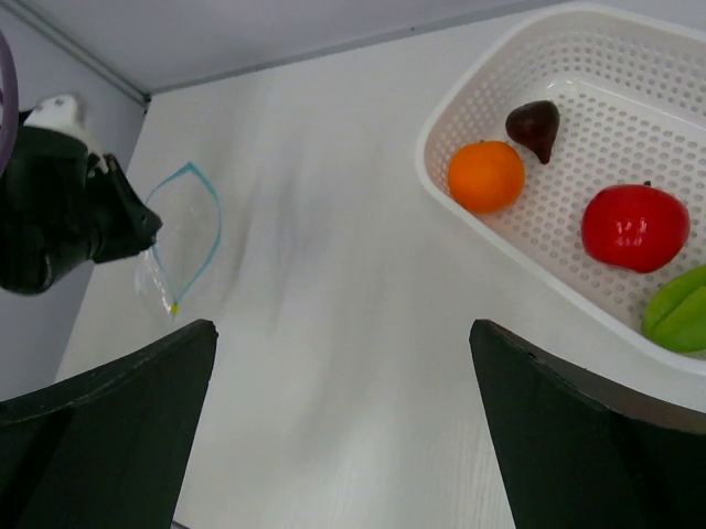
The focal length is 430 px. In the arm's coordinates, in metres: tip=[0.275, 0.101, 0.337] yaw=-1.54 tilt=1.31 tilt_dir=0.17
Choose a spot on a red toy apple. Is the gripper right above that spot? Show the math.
Red toy apple: at (635, 225)
Spot straight below the gripper: (497, 405)
Offset right in the image ≈ 0.137 m
Offset up in the image ≈ 0.128 m
Image right, in the arm's axes = (cos(yaw), sin(yaw)) = (cos(-1.54), sin(-1.54)) = (0.031, -1.000)
Image up, in the arm's axes = (-sin(yaw), cos(yaw)) = (1.000, 0.031)
Move = offset right × image right + offset up × image up = 0.137 × (0.031, -1.000) + 0.128 × (1.000, 0.031) = (0.132, -0.133) m
New position = tip + move = (0.275, 0.101) + (0.132, -0.133) = (0.407, -0.032) m
Length of the move = √(0.132² + (-0.133)²) = 0.187 m
Lined up (within 0.02 m)? 0.187 ≥ 0.02, so no
